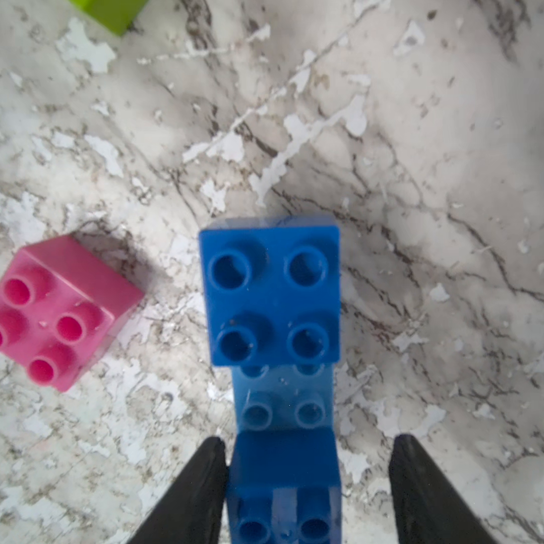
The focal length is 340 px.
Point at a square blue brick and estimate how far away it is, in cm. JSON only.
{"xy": [272, 262], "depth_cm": 8.0}
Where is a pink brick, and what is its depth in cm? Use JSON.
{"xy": [60, 306], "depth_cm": 9.9}
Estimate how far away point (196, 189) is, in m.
0.109
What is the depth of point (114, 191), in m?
0.109
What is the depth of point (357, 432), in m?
0.133
